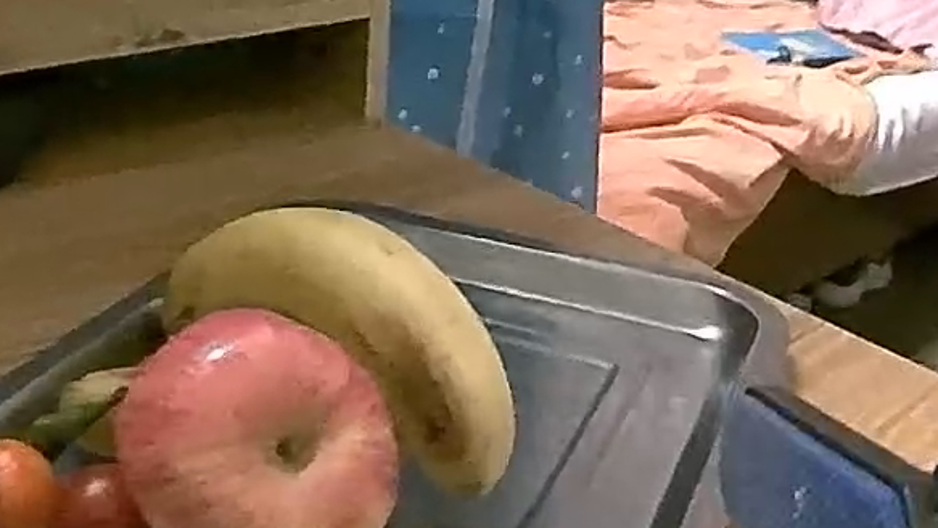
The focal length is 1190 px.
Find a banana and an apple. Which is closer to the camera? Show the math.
Banana: pixel (330, 272), depth ~ 32.7 cm
Apple: pixel (250, 440), depth ~ 26.3 cm
Depths: 26.3 < 32.7
Closer to the camera: apple
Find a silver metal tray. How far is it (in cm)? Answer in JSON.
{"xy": [626, 367], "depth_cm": 38.7}
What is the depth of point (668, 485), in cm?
32.7
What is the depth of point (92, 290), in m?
0.431
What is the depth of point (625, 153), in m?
1.423
